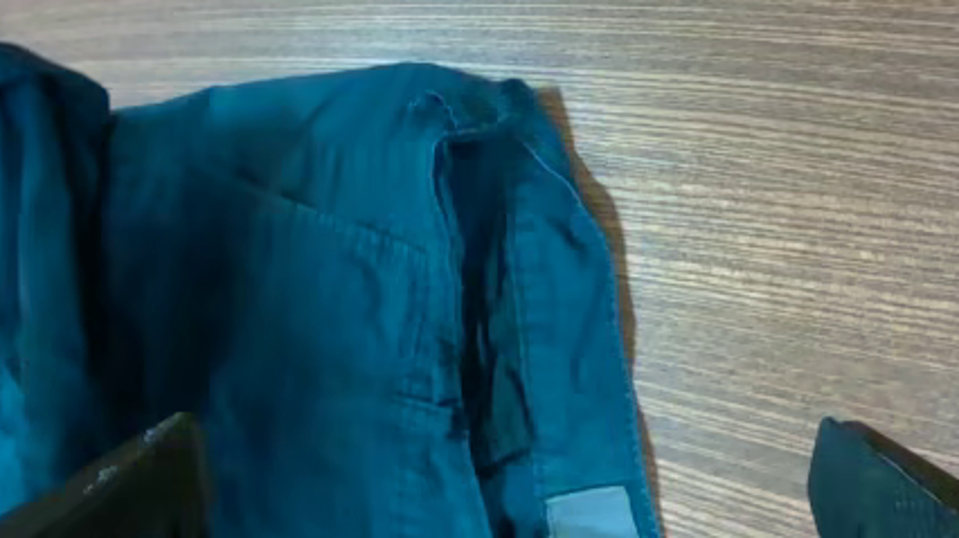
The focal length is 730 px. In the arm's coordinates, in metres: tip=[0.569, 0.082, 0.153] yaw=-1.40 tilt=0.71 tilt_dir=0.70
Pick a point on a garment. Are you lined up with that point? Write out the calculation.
Garment: at (291, 257)
Where the gripper would land, going straight down: (723, 370)
Error right in the image: about -0.178 m
Error up in the image: about 0.040 m
Image right, in the arm's axes = (cos(yaw), sin(yaw)) = (cos(-1.40), sin(-1.40)) = (0.170, -0.985)
Image up, in the arm's axes = (-sin(yaw), cos(yaw)) = (0.985, 0.170)
Move = error right * image right + error up * image up = -0.178 * (0.170, -0.985) + 0.040 * (0.985, 0.170) = (0.009, 0.182) m
Goal = tip + move = (0.569, 0.082) + (0.009, 0.182) = (0.578, 0.264) m
Length of the move = sqrt(0.009^2 + 0.182^2) = 0.182 m
Lined up (within 0.02 m)? 0.182 >= 0.02, so no
